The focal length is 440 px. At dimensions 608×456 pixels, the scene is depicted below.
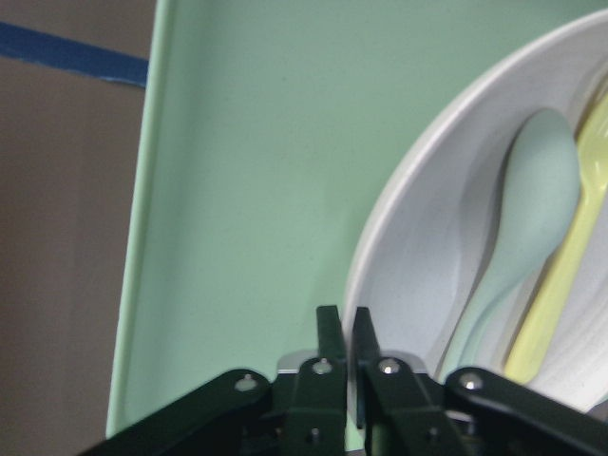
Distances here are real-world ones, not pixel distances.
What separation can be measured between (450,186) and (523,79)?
0.141 feet

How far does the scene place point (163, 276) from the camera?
175mm

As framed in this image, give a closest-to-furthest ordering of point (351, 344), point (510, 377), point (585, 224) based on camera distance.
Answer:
point (351, 344) < point (585, 224) < point (510, 377)

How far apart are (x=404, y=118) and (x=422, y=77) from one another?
0.70 inches

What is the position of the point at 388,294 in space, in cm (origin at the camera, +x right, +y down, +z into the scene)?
(2.9, 2.5, 16.6)

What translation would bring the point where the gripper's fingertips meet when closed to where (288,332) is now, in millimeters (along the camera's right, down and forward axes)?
(-22, 11, 49)

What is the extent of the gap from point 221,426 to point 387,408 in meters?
0.036

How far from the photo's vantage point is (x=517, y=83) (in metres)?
0.151

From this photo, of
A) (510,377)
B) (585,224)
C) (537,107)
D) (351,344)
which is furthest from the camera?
(510,377)

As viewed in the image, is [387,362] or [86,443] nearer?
[387,362]

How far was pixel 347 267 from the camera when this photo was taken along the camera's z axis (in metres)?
0.207

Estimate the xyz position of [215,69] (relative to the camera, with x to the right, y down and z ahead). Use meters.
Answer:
(-0.034, -0.055, 0.154)

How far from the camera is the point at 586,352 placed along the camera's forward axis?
0.750ft

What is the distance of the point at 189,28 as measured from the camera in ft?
0.482

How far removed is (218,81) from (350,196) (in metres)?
0.073

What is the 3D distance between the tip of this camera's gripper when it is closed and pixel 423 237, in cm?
4.6

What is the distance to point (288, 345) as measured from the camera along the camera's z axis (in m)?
0.212

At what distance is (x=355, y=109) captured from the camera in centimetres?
17.9

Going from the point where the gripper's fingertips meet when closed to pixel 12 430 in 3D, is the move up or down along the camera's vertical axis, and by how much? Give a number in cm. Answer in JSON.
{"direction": "down", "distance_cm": 4.4}

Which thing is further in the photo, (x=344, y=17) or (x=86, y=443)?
(x=86, y=443)

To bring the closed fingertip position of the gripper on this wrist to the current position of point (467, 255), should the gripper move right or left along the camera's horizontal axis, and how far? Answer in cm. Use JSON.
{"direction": "right", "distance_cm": 5.1}

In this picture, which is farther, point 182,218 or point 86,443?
point 86,443

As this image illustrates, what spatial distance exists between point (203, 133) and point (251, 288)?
6.9cm

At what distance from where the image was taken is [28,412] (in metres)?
0.180

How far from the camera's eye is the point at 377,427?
0.102m

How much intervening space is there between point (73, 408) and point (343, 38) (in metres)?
0.186

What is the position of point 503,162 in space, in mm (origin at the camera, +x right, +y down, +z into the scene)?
(72, -24, 167)
